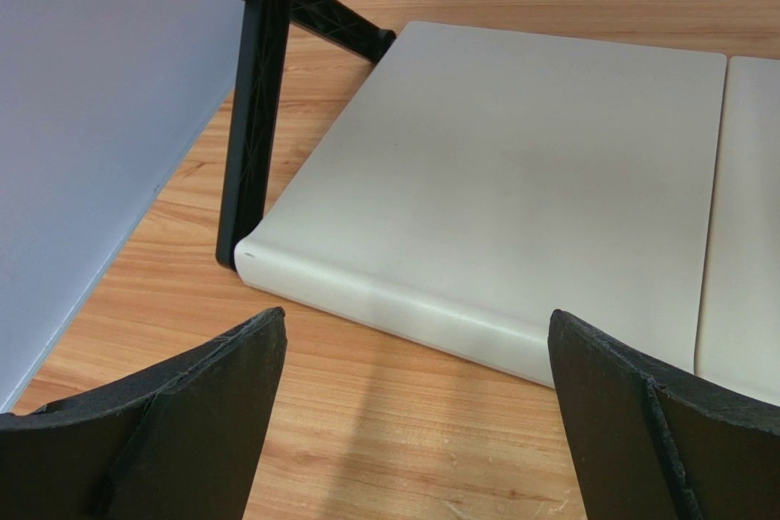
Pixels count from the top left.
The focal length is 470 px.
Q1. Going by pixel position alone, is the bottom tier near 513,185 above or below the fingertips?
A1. In the image, the bottom tier near 513,185 is above the fingertips.

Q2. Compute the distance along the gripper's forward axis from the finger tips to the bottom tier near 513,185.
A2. The bottom tier near 513,185: 124mm.

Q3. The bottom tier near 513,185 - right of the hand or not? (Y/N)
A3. Y

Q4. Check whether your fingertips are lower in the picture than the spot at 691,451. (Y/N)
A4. N.

